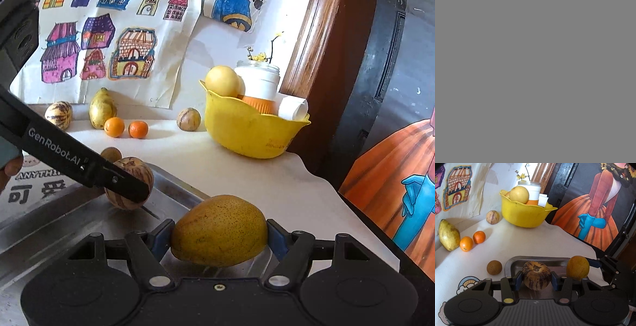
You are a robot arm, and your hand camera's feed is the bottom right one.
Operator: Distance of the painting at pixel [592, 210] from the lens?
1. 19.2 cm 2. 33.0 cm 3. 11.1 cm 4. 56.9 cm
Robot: 4.
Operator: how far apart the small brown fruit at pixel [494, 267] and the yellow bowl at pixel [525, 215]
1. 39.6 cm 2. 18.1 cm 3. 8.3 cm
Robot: 2.
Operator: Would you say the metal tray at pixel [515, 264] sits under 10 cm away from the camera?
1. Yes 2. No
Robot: 2.
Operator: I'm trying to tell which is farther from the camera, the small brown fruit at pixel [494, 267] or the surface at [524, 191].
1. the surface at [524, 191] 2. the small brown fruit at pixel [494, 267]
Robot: 1.
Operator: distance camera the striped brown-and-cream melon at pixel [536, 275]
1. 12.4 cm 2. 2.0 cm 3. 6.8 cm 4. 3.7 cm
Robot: 1.
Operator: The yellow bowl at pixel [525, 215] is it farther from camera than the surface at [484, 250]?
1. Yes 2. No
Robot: 1.
